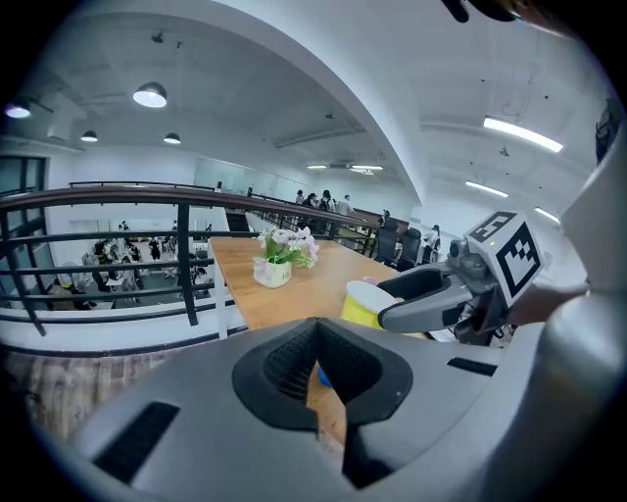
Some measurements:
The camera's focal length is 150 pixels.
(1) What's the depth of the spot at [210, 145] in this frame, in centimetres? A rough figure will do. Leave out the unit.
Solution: 377
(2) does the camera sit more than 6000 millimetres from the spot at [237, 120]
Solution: No
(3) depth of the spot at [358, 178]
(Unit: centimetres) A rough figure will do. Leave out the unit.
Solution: 569
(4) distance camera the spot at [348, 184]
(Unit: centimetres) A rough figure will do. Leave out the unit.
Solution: 592
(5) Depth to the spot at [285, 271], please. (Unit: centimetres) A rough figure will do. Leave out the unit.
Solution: 45
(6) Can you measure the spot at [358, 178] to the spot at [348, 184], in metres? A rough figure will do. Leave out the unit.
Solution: 0.48
